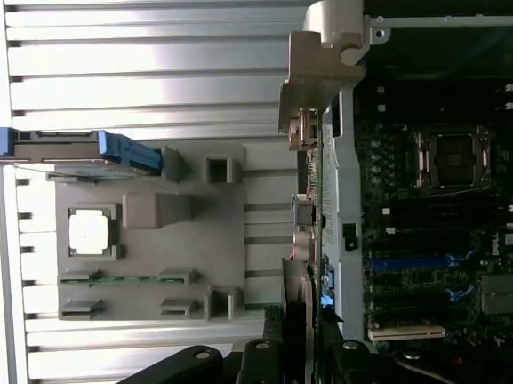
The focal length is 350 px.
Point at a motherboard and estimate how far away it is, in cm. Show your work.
Pixel: (463, 158)
Edges: (461, 81), (461, 344)
Span in the image = 344 - 81 = 263 px
True span: about 30.6 cm
Distance = focal length * true span / span in the image = 350 * 30.6 / 263 = 40.7 cm
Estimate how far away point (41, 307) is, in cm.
41.5
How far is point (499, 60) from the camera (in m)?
0.349
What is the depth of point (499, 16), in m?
0.251
